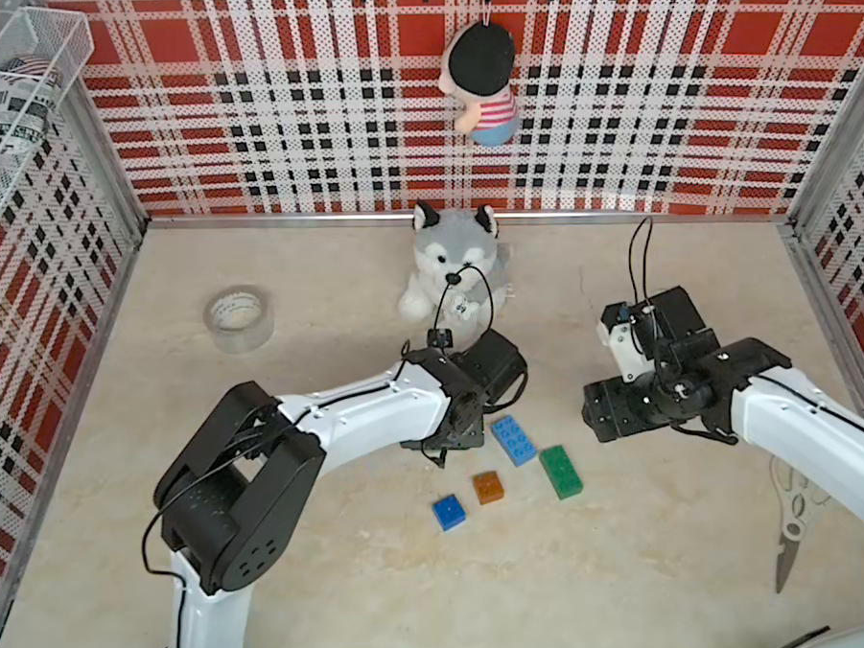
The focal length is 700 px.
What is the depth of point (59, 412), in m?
1.052
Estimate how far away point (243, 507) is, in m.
0.498
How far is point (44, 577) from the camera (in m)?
0.862
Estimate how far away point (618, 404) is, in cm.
78.1
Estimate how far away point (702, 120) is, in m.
1.144
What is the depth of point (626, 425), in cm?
77.5
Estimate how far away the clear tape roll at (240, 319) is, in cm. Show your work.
True size ≈ 11.7 cm
Endpoints: (214, 293), (266, 345)
Apparent size = sqrt((266 - 214)^2 + (345 - 293)^2) = 74 px
Distance = focal length * true size / apparent size = 700 * 11.7 / 74 = 110.7 cm
